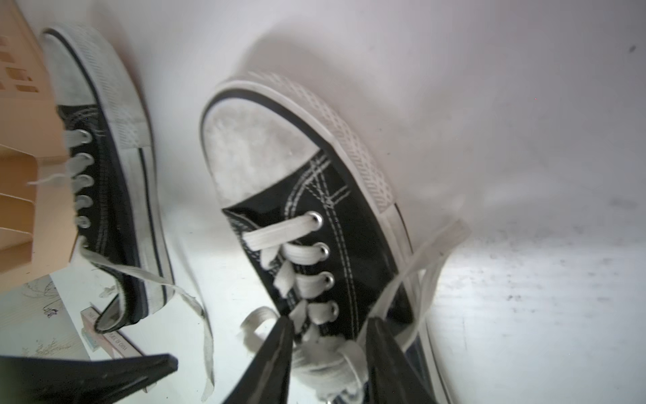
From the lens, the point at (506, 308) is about 4.3 in away.
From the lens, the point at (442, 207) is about 4.3 in away.
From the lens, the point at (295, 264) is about 4.4 in away.
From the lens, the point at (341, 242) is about 4.2 in away.
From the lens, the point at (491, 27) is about 3.3 in away.
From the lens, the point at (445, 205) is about 4.3 in away.
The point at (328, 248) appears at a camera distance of 4.3 in.
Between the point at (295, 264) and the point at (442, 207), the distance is 3.0 in.
